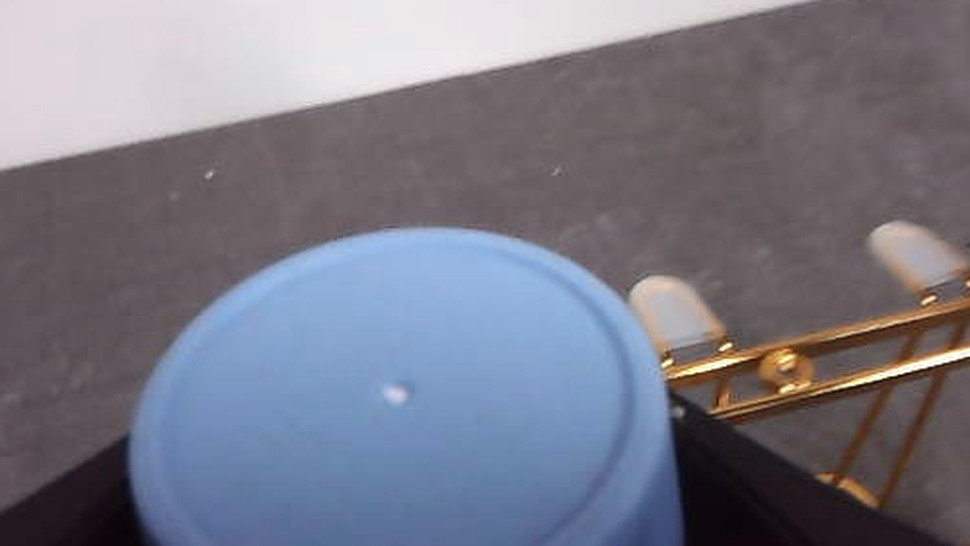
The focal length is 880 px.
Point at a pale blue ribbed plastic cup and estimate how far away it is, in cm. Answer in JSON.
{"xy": [404, 457], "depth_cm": 8.7}
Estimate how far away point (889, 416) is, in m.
0.409
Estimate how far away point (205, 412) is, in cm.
9.4
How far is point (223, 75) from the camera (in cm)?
57.6
